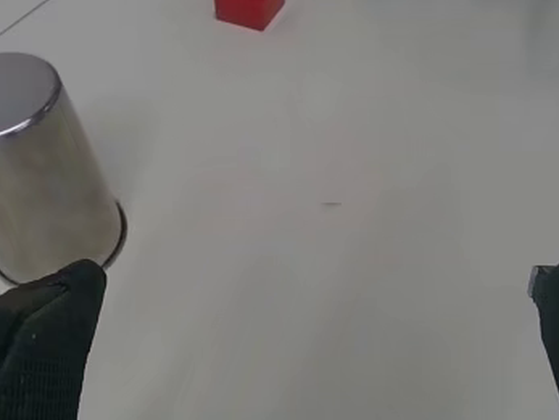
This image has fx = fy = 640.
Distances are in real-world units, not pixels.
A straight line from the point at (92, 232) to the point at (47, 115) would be 56 mm long.
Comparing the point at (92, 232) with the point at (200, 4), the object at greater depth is the point at (200, 4).
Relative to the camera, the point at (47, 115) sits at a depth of 217 mm.
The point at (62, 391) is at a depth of 82 mm.
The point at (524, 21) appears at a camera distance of 352 mm.
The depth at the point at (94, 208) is 253 mm.
